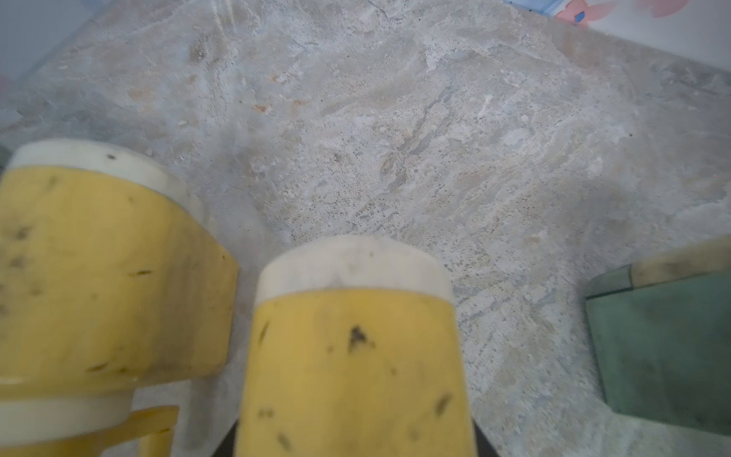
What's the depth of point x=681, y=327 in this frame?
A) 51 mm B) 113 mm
B
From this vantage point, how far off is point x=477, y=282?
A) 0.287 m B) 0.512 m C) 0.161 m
C
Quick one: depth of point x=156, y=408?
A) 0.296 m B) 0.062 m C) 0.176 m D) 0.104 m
D
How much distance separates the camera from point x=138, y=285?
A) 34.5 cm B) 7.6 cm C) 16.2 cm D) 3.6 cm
B
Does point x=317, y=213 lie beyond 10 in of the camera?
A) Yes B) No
B
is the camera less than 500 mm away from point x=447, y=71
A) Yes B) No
A
